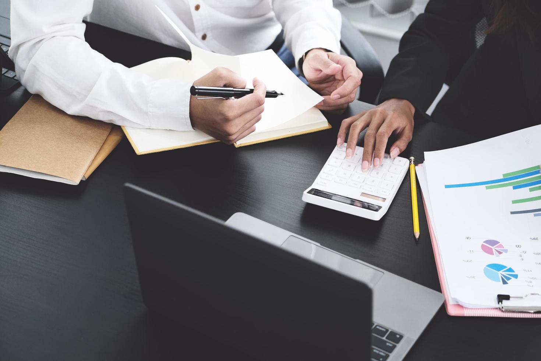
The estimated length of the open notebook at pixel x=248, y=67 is 29.8 cm.
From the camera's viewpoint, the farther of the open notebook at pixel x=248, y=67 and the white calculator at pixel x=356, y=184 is the open notebook.
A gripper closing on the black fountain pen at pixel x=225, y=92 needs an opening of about 1.5 cm.
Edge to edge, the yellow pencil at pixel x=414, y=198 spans 0.6 cm.
